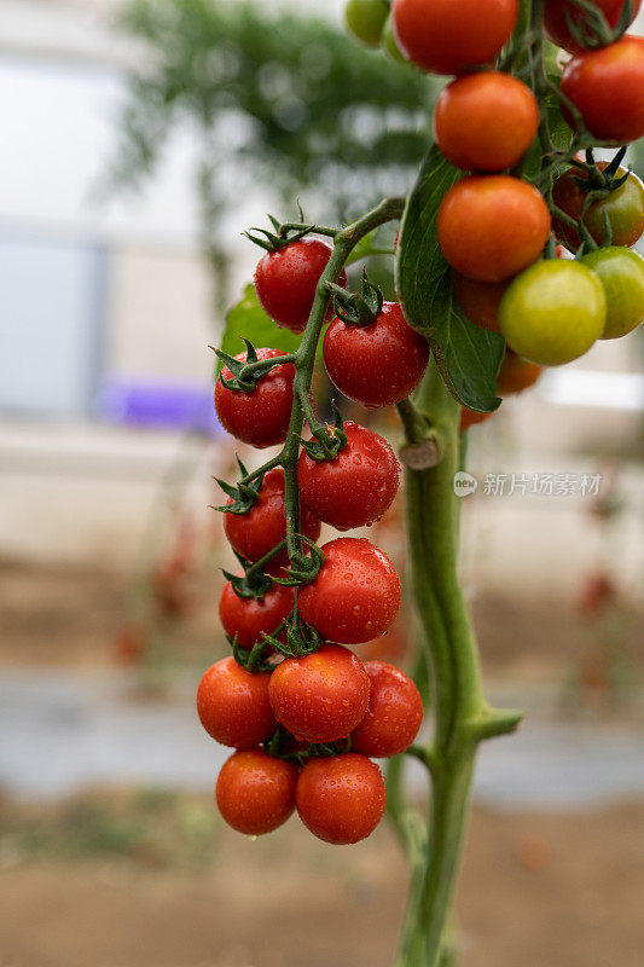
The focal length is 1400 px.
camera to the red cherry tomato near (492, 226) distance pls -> 36.1 cm
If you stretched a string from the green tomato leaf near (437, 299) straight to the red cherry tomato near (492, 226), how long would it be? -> 4.2 cm
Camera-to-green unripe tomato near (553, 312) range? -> 35.9 cm
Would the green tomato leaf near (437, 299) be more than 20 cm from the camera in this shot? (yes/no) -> yes
